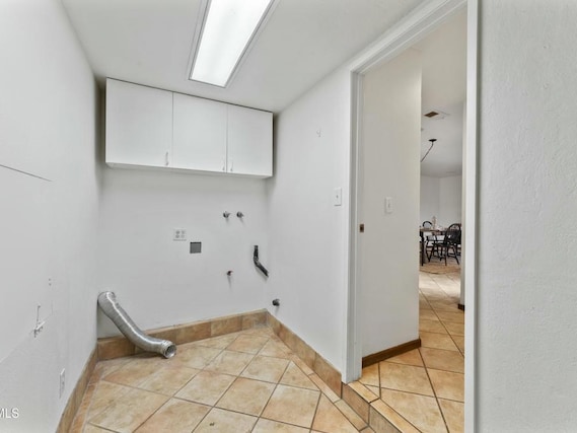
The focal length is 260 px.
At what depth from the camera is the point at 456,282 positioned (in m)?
4.07

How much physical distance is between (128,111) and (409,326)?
108 inches

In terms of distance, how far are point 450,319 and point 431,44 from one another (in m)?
2.47

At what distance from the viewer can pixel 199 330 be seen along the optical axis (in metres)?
2.53

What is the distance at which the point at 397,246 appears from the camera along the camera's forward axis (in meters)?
1.95

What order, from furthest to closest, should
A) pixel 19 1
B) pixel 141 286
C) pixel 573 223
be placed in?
pixel 141 286 > pixel 19 1 > pixel 573 223

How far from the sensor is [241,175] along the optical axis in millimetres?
2659

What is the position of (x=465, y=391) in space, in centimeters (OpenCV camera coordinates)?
(68, 67, 97)

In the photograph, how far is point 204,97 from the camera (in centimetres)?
237

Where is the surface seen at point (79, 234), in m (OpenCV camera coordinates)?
(-1.28, 0.11, 1.69)

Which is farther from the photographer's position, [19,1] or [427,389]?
[427,389]

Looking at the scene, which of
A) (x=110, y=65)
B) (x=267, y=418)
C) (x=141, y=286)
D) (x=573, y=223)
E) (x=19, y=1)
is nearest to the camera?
(x=573, y=223)

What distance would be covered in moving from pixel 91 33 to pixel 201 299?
2.14 metres

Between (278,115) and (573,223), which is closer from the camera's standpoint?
(573,223)

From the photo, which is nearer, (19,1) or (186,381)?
(19,1)

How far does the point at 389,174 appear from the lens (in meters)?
1.91

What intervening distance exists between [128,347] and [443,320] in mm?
2890

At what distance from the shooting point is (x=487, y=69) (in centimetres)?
95

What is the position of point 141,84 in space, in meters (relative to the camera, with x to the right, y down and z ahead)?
(-1.15, -1.04, 2.15)

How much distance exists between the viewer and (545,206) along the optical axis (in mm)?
795

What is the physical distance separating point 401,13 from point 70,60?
5.75 feet

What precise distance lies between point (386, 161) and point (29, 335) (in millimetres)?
2090

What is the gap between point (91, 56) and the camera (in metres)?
1.78
